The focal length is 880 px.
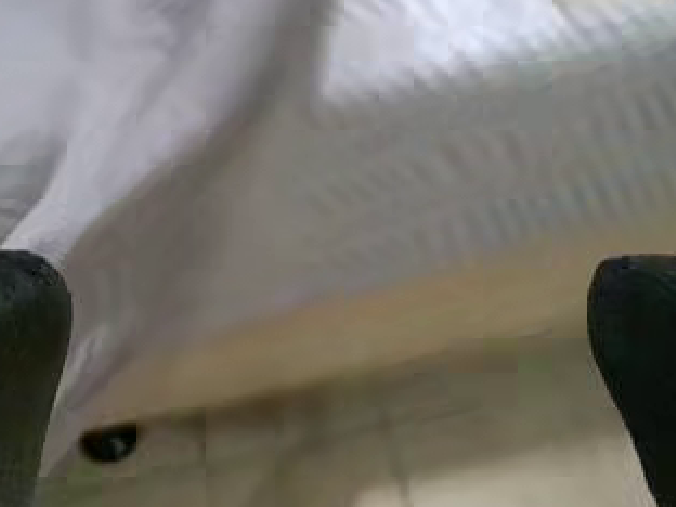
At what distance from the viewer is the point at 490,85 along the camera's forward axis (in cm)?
42.1

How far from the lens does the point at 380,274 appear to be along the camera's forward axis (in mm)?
523

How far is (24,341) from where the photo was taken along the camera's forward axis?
0.083 meters

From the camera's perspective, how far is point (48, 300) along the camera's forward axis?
0.093 meters

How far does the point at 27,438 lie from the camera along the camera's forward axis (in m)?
0.085

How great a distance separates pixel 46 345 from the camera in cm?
9.1

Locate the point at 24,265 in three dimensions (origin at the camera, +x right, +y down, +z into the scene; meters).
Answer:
(-0.033, 0.001, 0.092)

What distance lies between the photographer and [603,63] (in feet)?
1.401

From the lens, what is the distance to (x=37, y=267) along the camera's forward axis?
0.306 feet

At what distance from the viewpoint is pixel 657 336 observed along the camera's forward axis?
0.298 feet
